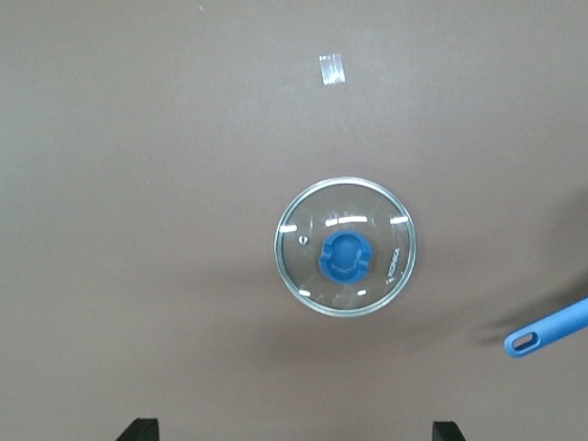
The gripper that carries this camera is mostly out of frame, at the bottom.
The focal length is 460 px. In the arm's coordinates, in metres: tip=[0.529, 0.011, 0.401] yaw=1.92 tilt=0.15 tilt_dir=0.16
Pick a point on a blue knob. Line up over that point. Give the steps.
Blue knob: pixel (345, 255)
Spot straight below the gripper: (327, 227)
Gap right in the image: about 0.020 m
Gap up in the image: about -0.023 m
Image right, in the arm's axes = (cos(yaw), sin(yaw)) = (cos(1.92), sin(1.92)) = (-0.342, 0.940)
Image up, in the arm's axes = (-sin(yaw), cos(yaw)) = (-0.940, -0.342)
Move = gap right * image right + gap up * image up = 0.020 * (-0.342, 0.940) + (-0.023) * (-0.940, -0.342) = (0.015, 0.027) m
Target = tip + move = (0.529, 0.011) + (0.015, 0.027) = (0.544, 0.038) m
Distance to move = sqrt(0.015^2 + 0.027^2) = 0.031 m
Already lined up (within 0.02 m)? 0.031 >= 0.02, so no
